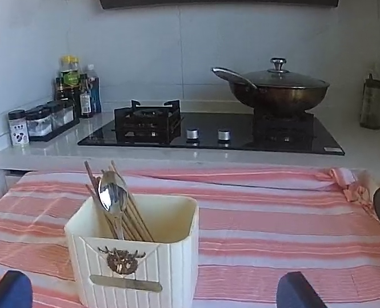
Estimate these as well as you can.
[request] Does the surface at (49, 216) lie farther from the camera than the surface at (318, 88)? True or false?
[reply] False.
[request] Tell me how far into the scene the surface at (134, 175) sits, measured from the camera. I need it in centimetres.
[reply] Around 83.7 centimeters.
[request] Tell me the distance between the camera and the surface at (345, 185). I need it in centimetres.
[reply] Around 75.5 centimeters.
